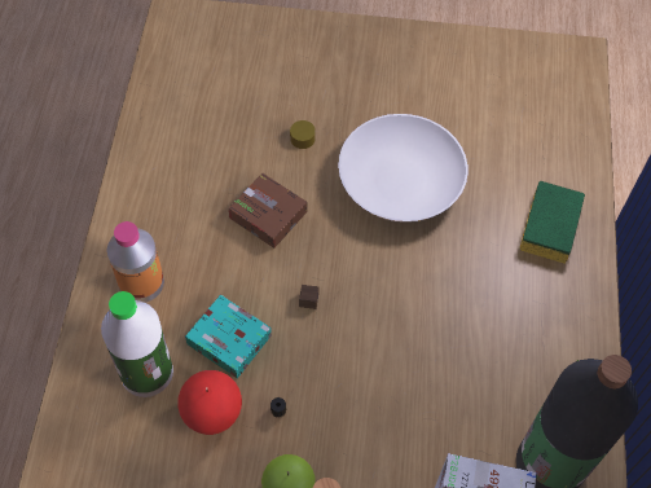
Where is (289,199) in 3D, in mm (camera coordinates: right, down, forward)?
(-52, -63, 1417)

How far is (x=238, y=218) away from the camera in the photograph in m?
1.41

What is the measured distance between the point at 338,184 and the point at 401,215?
11.0 centimetres

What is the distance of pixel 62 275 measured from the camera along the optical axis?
2215 millimetres

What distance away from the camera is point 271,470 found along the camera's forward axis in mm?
1198

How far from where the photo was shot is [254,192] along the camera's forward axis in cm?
142.3

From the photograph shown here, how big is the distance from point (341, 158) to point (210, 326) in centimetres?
31.6

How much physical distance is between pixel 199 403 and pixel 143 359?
89 millimetres

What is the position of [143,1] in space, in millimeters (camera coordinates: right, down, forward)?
(-484, -642, 2620)

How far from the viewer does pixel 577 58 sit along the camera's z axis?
62.67 inches

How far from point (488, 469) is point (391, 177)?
0.53 m

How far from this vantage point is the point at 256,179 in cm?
143.4

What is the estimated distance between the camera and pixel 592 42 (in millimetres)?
1610

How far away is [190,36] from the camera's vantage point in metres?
1.60

